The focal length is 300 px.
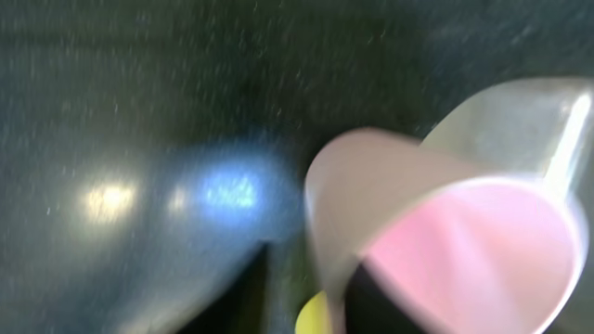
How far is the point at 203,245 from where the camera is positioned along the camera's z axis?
0.490 ft

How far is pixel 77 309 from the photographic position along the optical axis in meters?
0.144

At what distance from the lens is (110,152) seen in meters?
0.123

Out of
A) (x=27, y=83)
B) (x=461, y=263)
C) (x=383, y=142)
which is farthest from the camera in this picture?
(x=383, y=142)

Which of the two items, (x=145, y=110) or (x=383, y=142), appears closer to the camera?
(x=145, y=110)

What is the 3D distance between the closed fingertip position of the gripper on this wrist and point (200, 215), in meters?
0.065

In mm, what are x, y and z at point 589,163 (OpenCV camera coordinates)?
(208, -3, 207)

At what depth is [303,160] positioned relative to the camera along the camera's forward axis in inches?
5.81

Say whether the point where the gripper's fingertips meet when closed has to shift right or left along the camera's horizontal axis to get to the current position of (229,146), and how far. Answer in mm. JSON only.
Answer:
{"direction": "left", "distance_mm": 28}

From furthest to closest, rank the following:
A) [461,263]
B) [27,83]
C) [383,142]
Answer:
[383,142] > [461,263] > [27,83]

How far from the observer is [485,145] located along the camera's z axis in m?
0.174

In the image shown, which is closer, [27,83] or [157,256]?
[27,83]

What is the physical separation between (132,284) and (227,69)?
0.373 ft

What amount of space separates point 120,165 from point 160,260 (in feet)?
0.168

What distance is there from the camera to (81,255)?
135 mm

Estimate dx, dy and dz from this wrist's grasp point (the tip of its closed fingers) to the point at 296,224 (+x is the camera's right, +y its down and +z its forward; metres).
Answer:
(0.003, -0.006, 0.063)

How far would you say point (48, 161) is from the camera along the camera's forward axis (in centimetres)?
11.8

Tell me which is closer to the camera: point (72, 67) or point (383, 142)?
point (72, 67)

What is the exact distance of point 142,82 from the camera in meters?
0.116

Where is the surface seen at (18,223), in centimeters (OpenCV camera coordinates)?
(-11.3, 2.3, 12.4)

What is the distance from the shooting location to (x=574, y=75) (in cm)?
17.2

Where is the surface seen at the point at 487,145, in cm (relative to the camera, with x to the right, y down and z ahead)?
(11.5, -1.3, 17.4)

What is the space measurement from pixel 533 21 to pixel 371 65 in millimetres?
90

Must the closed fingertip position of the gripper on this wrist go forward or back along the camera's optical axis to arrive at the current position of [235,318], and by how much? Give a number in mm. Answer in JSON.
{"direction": "back", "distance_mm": 36}

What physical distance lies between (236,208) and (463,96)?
0.430ft

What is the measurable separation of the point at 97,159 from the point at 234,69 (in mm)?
67

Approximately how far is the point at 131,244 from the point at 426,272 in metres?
0.135
